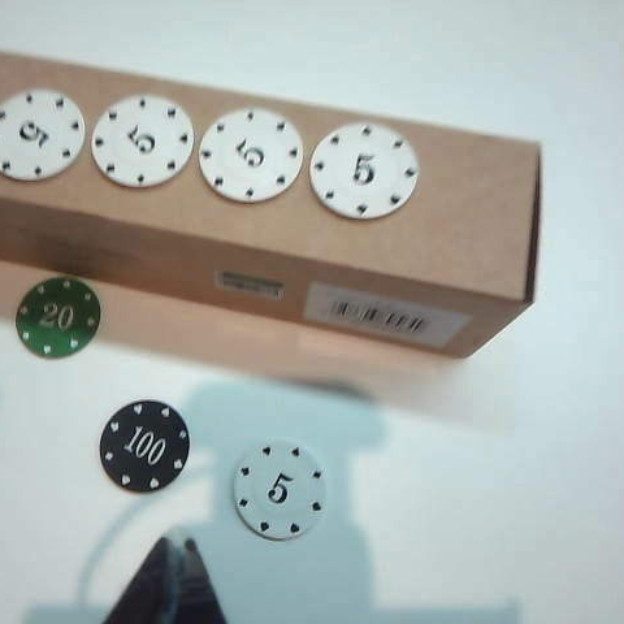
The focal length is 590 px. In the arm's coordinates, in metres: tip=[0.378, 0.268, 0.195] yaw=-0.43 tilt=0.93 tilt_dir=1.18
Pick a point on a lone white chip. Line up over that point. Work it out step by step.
Lone white chip: pixel (281, 489)
Where the gripper would land: (235, 543)
Error right in the image ≈ 0.019 m
Error up in the image ≈ 0.021 m
Image right, in the arm's axes = (cos(yaw), sin(yaw)) = (cos(-0.43), sin(-0.43)) = (0.909, -0.417)
Image up, in the arm's axes = (-sin(yaw), cos(yaw)) = (0.417, 0.909)
Move = error right × image right + error up × image up = 0.019 × (0.909, -0.417) + 0.021 × (0.417, 0.909) = (0.026, 0.011) m
New position = tip + move = (0.378, 0.268) + (0.026, 0.011) = (0.404, 0.279) m
Length of the move = √(0.026² + 0.011²) = 0.028 m
Lined up before moving (within 0.02 m)? 0.028 ≥ 0.02, so no
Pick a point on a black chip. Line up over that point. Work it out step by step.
Black chip: pixel (144, 443)
Where the gripper would land: (235, 543)
Error right in the image ≈ -0.039 m
Error up in the image ≈ 0.039 m
Image right, in the arm's axes = (cos(yaw), sin(yaw)) = (cos(-0.43), sin(-0.43)) = (0.909, -0.417)
Image up, in the arm's axes = (-sin(yaw), cos(yaw)) = (0.417, 0.909)
Move = error right × image right + error up × image up = -0.039 × (0.909, -0.417) + 0.039 × (0.417, 0.909) = (-0.019, 0.052) m
New position = tip + move = (0.378, 0.268) + (-0.019, 0.052) = (0.359, 0.320) m
Length of the move = √((-0.019)² + 0.052²) = 0.055 m
Lined up before moving (within 0.02 m)? 0.055 ≥ 0.02, so no
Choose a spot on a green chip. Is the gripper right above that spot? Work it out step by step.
Green chip: pixel (57, 316)
Where the gripper would land: (235, 543)
Error right in the image ≈ -0.084 m
Error up in the image ≈ 0.096 m
Image right, in the arm's axes = (cos(yaw), sin(yaw)) = (cos(-0.43), sin(-0.43)) = (0.909, -0.417)
Image up, in the arm's axes = (-sin(yaw), cos(yaw)) = (0.417, 0.909)
Move = error right × image right + error up × image up = -0.084 × (0.909, -0.417) + 0.096 × (0.417, 0.909) = (-0.036, 0.122) m
New position = tip + move = (0.378, 0.268) + (-0.036, 0.122) = (0.342, 0.390) m
Length of the move = √((-0.036)² + 0.122²) = 0.127 m
Lined up (within 0.02 m)? 0.127 ≥ 0.02, so no
